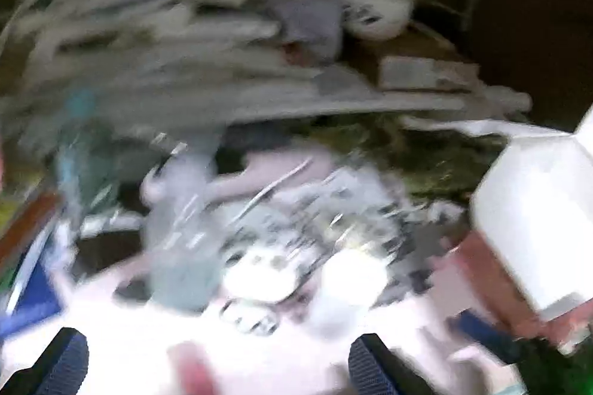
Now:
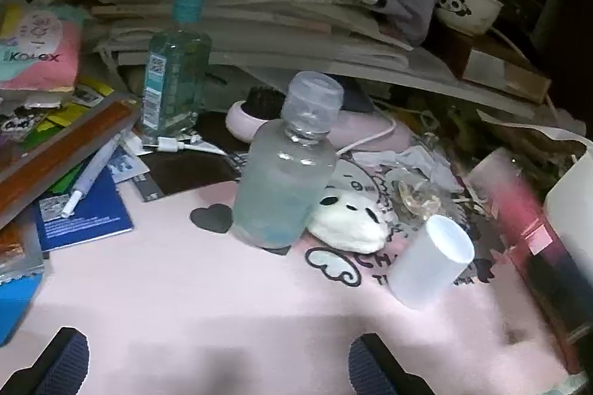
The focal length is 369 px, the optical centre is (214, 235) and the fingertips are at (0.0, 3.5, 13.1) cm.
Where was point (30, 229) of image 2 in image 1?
out of view
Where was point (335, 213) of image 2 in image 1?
[240, 269]
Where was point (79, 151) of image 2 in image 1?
[14, 250]
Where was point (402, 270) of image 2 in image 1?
[315, 310]
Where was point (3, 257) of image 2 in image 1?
out of view
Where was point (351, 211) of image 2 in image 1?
[257, 264]
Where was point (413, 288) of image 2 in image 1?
[331, 322]
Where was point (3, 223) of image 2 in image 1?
out of view
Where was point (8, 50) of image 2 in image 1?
out of view
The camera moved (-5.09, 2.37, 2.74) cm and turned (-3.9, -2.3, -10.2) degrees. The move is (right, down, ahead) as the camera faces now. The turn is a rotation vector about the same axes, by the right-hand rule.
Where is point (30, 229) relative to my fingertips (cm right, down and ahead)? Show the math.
Same point in image 1: out of view, so can't triangulate
Estimated depth ≈ 19.4 cm
Right of the camera ≈ -10.6 cm
Down from the camera ≈ -0.4 cm
Offset = (right, down, depth) - fingertips = (-10.6, -0.4, 19.4) - (0.0, 3.5, 13.1) = (-10.6, -3.9, 6.3) cm
Would the fingertips close on that exact spot? no
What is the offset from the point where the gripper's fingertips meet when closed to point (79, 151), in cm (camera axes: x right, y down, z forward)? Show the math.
Same point in image 1: (14, 250)
Lens distortion: too large to triangulate
Estimated depth ≈ 23.2 cm
Right of the camera ≈ -9.1 cm
Down from the camera ≈ -5.7 cm
Offset = (right, down, depth) - fingertips = (-9.1, -5.7, 23.2) - (0.0, 3.5, 13.1) = (-9.1, -9.2, 10.1) cm
Would the fingertips close on that exact spot? no
